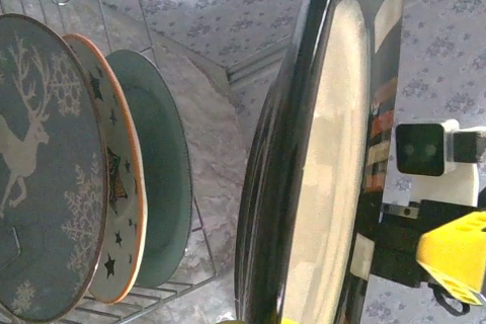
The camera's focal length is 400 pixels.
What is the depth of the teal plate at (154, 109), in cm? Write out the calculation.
True size ≈ 18.9 cm
Edges: (140, 54), (170, 276)
Size in the image = sqrt((170 - 140)^2 + (276 - 54)^2) = 224 px
Depth = focal length * true size / size in the image = 400 * 18.9 / 224 = 33.7 cm
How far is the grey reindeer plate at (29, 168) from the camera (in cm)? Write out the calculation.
True size ≈ 20.9 cm
Edges: (27, 17), (33, 320)
Size in the image = sqrt((33 - 27)^2 + (320 - 17)^2) = 303 px
Depth = focal length * true size / size in the image = 400 * 20.9 / 303 = 27.6 cm
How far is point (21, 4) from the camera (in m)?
0.46
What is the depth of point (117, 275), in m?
0.30
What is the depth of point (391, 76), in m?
0.21
